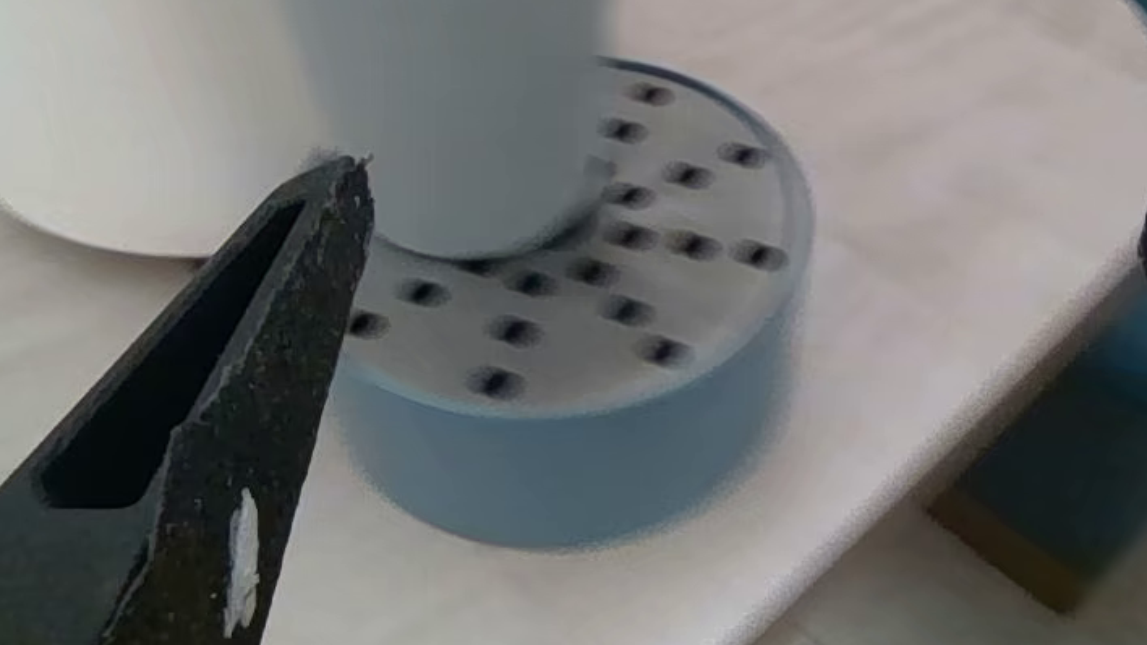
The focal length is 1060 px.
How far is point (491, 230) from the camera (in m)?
0.238
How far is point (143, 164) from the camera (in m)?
0.270
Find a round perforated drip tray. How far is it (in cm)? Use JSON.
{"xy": [564, 371], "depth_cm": 22.1}
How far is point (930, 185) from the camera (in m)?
0.332
